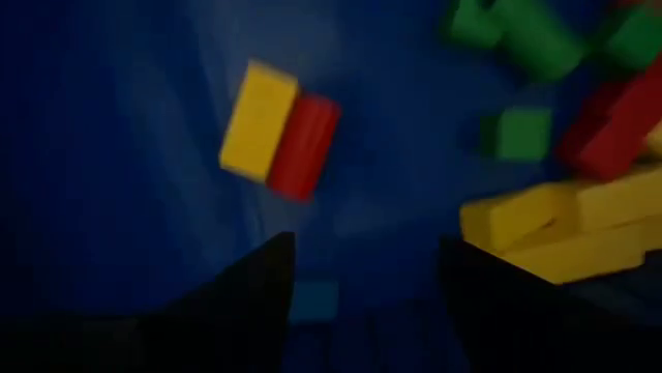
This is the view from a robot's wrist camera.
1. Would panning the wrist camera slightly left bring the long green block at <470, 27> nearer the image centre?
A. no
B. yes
A.
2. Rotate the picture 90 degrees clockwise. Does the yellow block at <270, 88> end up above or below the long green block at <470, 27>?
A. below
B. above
B.
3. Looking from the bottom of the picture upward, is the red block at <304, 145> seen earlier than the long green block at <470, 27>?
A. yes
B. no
A.
